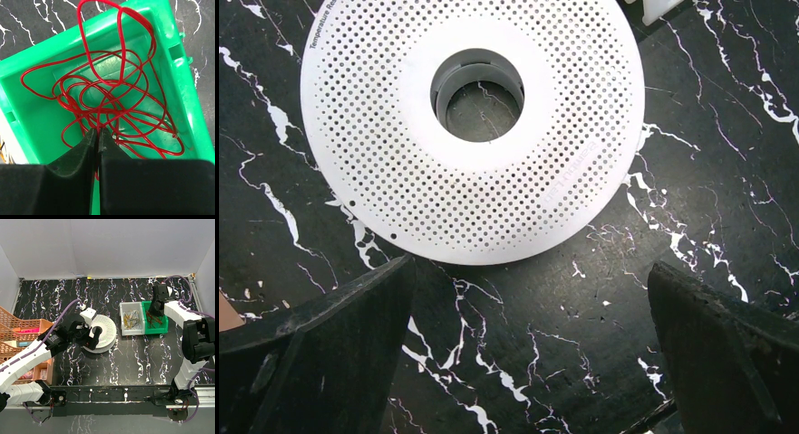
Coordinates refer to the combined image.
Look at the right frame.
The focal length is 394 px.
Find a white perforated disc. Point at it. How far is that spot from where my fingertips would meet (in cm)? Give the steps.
Where the fingertips would meet: at (529, 267), depth ~ 14.9 cm
White perforated disc: at (385, 135), depth ~ 22.3 cm
Ahead = object depth - fingertip depth = 22.3 - 14.9 = 7.4 cm
Right of the fingertips ~ -8.3 cm
Down from the fingertips ~ -6.6 cm
Total distance = sqrt(ahead**2 + right**2 + down**2) = sqrt(7.4**2 + (-8.3)**2 + (-6.6)**2) = 12.9 cm
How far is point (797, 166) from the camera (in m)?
0.313
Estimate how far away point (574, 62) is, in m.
0.230
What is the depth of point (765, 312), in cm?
9.5
